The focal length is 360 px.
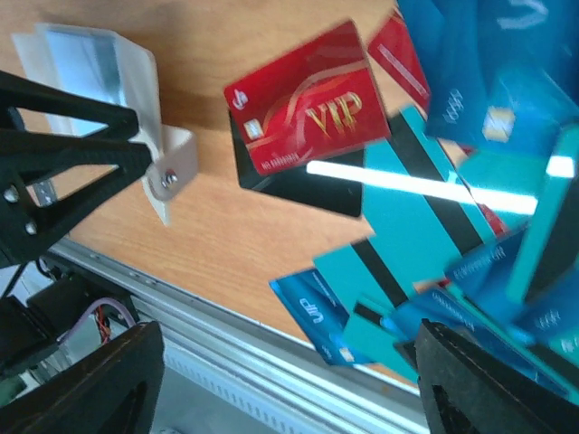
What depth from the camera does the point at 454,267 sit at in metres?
0.175

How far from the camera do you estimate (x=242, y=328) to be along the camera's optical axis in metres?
0.342

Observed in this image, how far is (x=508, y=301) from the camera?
0.551ft

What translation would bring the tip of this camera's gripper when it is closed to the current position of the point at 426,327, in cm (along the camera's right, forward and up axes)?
(3.6, -0.3, 0.4)

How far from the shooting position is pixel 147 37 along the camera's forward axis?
0.214 m

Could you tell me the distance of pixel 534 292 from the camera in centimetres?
15.8

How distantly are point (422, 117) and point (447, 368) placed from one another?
0.107 metres

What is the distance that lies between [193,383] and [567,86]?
1.566ft

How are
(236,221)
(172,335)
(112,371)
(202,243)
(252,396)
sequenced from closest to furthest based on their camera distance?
(112,371) < (236,221) < (202,243) < (252,396) < (172,335)

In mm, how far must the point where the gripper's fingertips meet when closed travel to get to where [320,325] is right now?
174

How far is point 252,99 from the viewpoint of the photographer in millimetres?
194

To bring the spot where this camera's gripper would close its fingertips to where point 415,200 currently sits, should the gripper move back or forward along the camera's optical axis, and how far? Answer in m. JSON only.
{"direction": "forward", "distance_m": 0.076}

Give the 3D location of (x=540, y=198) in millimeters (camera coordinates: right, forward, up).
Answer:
(99, 138, 6)

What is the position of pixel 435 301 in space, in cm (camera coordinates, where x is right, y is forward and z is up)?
(8.0, 19.2, -4.7)

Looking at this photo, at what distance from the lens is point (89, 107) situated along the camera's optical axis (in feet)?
0.625

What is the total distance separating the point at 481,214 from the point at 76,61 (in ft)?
0.887

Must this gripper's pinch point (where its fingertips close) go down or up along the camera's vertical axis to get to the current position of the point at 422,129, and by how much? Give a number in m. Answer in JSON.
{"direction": "up", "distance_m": 0.071}

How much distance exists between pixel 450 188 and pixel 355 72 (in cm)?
6.7

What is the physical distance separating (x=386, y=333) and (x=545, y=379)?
0.083m

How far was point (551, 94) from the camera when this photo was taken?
0.121 metres

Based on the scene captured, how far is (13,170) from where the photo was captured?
14.4 centimetres

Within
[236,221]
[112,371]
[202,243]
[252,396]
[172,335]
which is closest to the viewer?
[112,371]

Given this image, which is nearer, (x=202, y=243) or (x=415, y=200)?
(x=415, y=200)

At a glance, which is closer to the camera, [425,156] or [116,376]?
[116,376]

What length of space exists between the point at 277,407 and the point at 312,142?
0.289 m

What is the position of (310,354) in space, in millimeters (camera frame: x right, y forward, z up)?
(21, 307, -122)

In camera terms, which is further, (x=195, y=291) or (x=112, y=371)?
(x=195, y=291)
